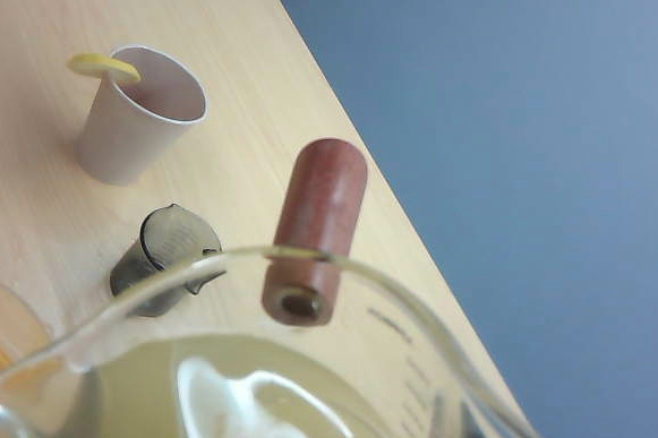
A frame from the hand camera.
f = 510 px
What's the physical length of the cup at <137, 119>? (in centimetres)
10.8 cm
Can you measure the reddish-brown handle at <321, 209> to the cup at <137, 119>? (in centimetres)
29.0 cm
Of the cup at <137, 119> and the reddish-brown handle, which one is farther from the camera?
the cup
